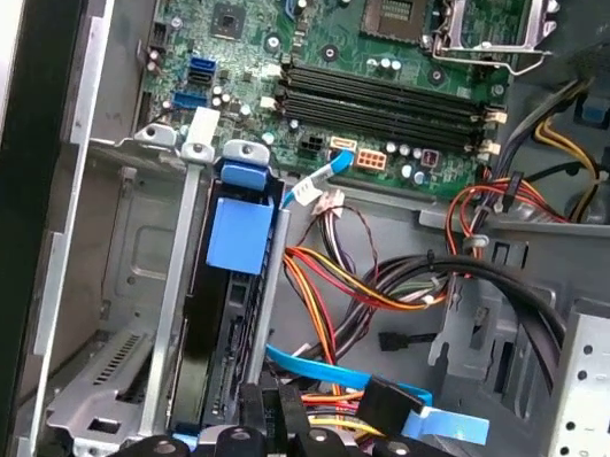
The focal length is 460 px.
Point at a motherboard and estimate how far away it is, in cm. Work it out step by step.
Pixel: (303, 41)
Edges: (154, 22), (511, 76)
Size in the image = √((511 − 154)² + (76 − 22)²) = 361 px
True size ≈ 24.3 cm
Distance = focal length × true size ÷ size in the image = 460 × 24.3 ÷ 361 = 31.0 cm
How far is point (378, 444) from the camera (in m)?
0.106
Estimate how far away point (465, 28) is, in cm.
30.6
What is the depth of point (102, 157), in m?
0.255
